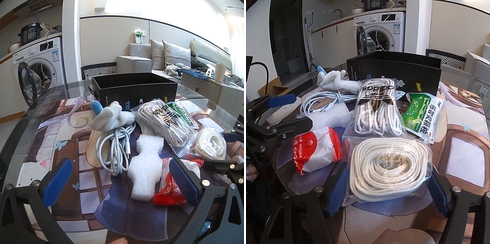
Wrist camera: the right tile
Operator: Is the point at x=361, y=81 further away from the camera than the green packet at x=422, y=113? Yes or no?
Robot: yes
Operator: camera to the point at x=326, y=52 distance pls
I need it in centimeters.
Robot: The point at x=326, y=52 sits about 179.9 cm away.
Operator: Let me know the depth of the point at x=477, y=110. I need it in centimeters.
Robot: It's roughly 18.3 cm from the lens.
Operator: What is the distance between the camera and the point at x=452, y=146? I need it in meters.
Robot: Approximately 0.129 m.
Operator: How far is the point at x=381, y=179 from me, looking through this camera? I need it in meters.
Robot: It's 0.094 m away.
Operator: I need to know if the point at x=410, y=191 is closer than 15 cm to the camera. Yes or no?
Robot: yes
